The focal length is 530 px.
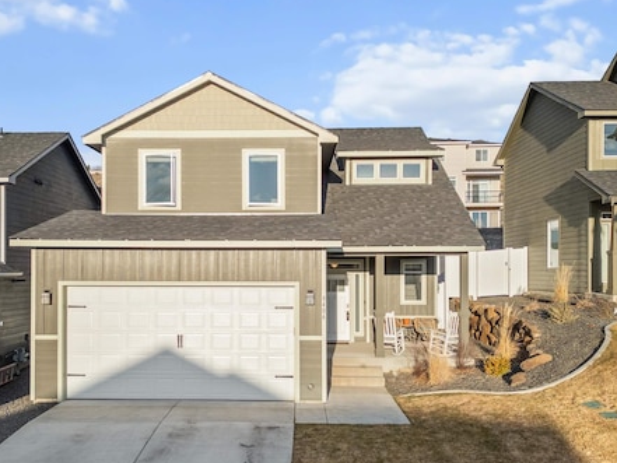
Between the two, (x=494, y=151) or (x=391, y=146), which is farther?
(x=494, y=151)

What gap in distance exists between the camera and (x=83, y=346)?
36.2 ft

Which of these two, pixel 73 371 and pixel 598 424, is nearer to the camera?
pixel 598 424

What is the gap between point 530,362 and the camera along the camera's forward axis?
12.1 meters

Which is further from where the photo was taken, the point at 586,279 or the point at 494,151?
the point at 494,151

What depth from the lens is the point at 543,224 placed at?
21.5 meters

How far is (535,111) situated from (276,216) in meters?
14.5

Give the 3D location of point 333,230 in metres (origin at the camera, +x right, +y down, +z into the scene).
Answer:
(0.55, -0.02, 11.97)

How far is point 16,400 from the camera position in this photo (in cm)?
1147

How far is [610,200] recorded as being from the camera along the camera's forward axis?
16.5 metres

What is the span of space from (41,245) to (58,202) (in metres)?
9.54

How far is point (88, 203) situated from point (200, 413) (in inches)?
622

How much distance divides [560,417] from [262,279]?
20.3 ft

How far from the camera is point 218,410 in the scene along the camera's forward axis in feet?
33.9

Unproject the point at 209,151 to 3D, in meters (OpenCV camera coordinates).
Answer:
(-2.52, -2.00, 13.36)

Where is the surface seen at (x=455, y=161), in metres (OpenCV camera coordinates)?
(13.35, -6.31, 50.02)

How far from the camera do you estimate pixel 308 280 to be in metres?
11.3

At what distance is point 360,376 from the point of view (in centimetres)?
1243

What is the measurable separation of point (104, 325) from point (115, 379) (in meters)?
1.20

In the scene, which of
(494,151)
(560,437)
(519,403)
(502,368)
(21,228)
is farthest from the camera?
(494,151)

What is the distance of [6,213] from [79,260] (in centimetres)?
654

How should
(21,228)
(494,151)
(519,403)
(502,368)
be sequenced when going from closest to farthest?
(519,403) < (502,368) < (21,228) < (494,151)

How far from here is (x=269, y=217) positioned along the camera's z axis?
42.7 feet
